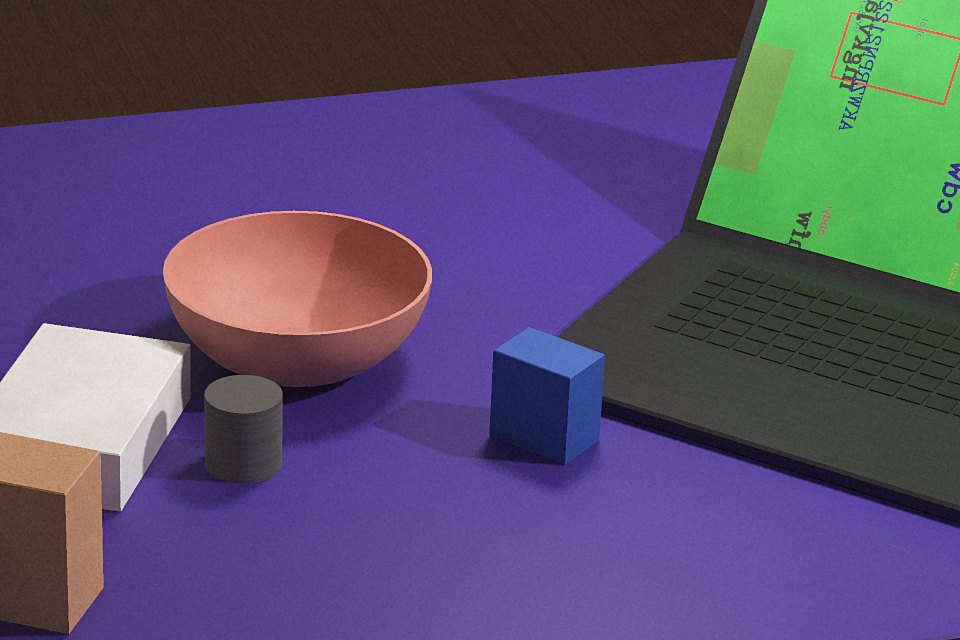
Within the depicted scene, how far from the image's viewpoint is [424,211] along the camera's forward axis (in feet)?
7.261

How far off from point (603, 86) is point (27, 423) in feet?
2.329

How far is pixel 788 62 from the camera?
2.168 metres

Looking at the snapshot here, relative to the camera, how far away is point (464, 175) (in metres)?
2.267

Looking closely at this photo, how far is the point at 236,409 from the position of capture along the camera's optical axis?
186.2 cm

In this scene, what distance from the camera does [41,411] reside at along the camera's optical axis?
1.868 meters

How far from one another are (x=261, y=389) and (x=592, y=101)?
589 millimetres

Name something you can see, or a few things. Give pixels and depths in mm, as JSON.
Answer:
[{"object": "box", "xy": [98, 398], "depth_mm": 1884}, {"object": "block", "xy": [546, 395], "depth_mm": 1901}]

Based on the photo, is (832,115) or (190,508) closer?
(190,508)

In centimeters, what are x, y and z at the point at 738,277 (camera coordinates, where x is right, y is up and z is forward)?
(17.4, 2.9, 211.7)

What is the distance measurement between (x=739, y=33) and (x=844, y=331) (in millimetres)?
2602

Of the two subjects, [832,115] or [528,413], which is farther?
[832,115]

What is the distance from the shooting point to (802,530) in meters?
1.859

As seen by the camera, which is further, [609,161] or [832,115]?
[609,161]

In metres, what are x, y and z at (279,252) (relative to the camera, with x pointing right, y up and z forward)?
(-0.132, 0.044, 2.067)

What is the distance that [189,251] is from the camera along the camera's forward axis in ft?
6.645

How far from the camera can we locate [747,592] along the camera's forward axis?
179.7cm

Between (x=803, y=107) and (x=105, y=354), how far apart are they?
533 millimetres
